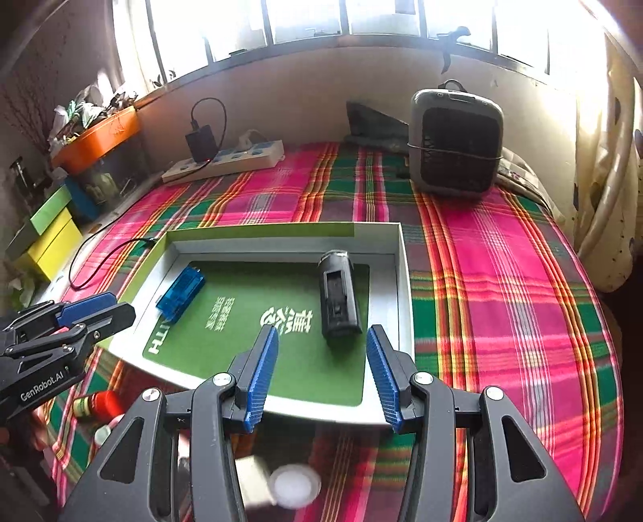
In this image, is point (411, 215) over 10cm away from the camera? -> yes
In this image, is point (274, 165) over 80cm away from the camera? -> no
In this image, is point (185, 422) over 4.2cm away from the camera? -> yes
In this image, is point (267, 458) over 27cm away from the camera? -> no
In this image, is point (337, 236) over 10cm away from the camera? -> yes
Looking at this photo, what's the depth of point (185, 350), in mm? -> 173mm, roughly.
